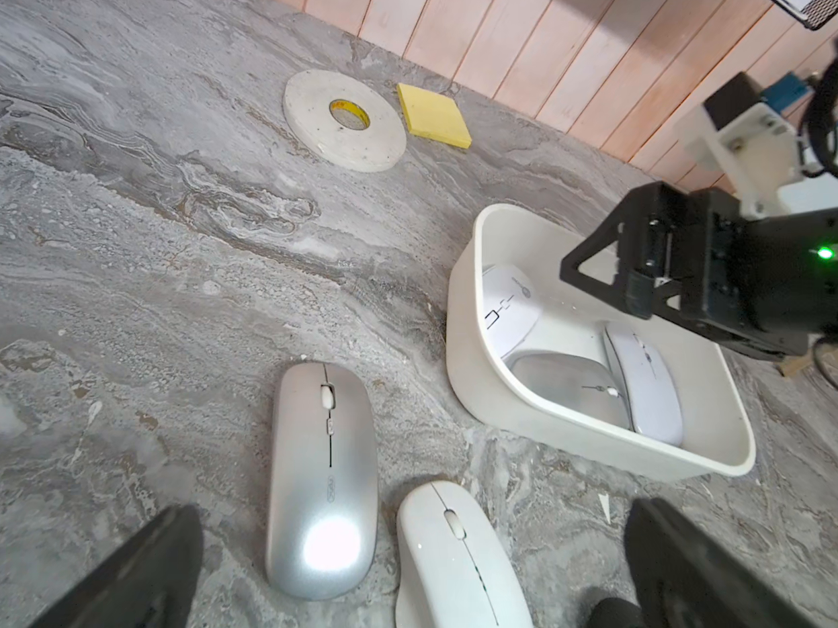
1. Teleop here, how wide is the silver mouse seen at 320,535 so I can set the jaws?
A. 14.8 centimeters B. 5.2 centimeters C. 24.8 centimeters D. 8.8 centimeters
B
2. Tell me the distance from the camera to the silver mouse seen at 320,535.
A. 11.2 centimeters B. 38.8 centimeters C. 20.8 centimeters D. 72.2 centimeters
C
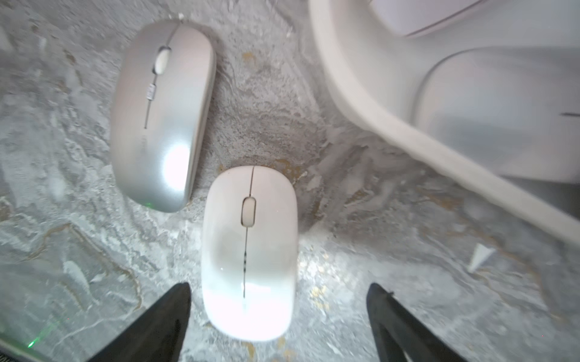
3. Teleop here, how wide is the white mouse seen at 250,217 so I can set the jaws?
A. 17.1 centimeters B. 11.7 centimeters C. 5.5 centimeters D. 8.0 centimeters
C
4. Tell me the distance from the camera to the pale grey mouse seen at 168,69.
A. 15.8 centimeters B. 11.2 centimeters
B
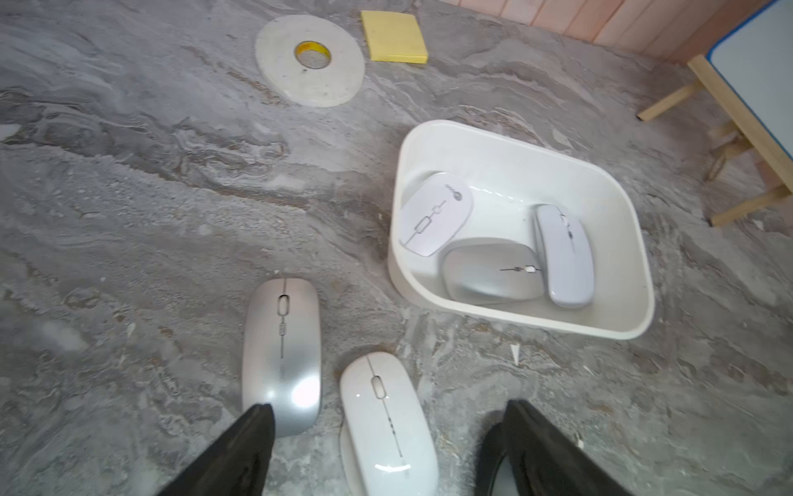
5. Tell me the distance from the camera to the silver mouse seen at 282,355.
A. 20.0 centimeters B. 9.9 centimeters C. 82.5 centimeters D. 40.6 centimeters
A
